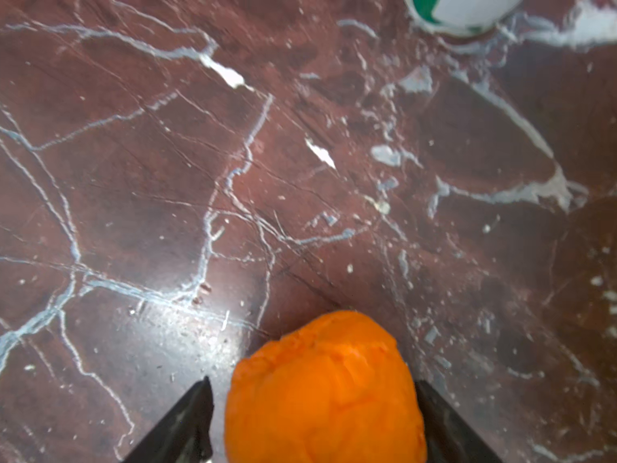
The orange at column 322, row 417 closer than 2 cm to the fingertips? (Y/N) N
